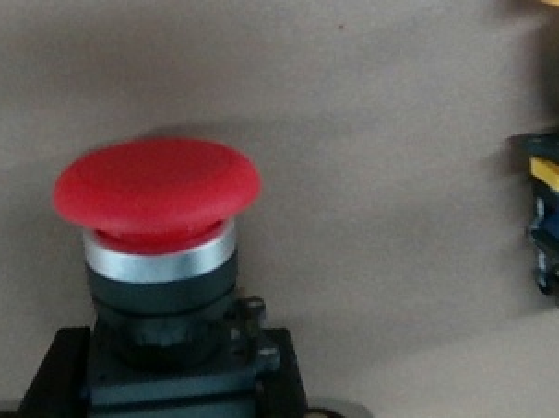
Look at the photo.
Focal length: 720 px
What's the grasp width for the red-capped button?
approximately 1.4 inches

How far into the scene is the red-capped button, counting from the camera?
approximately 4.8 inches

